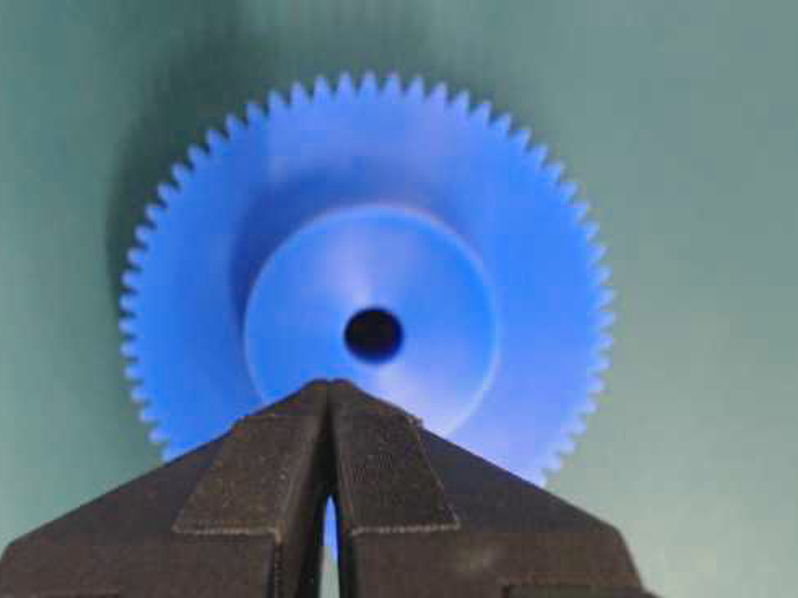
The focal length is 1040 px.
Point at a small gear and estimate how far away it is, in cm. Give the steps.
Position in the image: (364, 322)
Edge pixels: (128, 257), (605, 286)
Size in pixels = sqrt((605 - 128)^2 + (286 - 257)^2) = 478 px
Real size: about 9.9 cm
Distance = focal length * real size / size in pixels = 1040 * 9.9 / 478 = 21.5 cm
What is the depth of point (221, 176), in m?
0.21
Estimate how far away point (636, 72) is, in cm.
22.2
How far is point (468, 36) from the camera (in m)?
0.22
